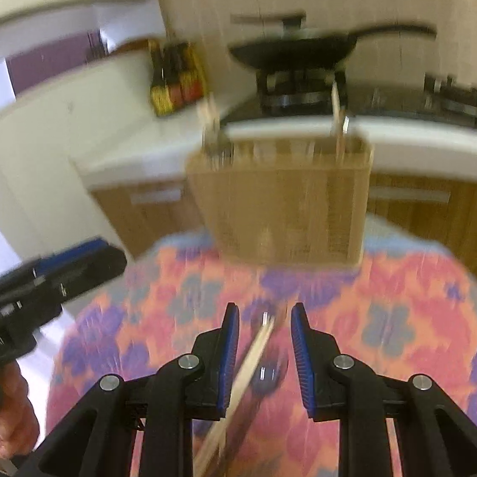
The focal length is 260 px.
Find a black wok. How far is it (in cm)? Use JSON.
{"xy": [297, 49], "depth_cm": 40.3}
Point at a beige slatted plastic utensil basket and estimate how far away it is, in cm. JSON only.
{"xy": [287, 200], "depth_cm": 24.6}
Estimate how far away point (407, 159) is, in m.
0.318
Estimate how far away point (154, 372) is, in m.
0.249
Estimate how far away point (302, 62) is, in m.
0.443
